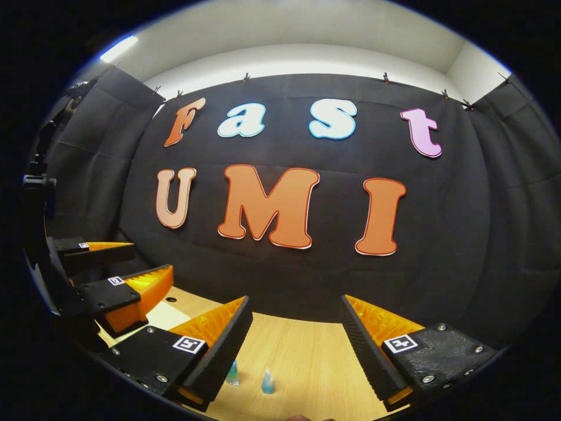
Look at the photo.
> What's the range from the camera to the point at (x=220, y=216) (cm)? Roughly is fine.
roughly 69 centimeters
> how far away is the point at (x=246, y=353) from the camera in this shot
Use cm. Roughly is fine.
roughly 40 centimeters
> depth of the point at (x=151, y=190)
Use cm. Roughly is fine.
roughly 80 centimeters
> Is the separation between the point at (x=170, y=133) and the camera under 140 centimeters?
yes
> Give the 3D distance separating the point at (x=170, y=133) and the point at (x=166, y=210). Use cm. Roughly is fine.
roughly 50 centimeters
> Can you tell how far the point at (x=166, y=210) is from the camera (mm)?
roughly 759 millimeters
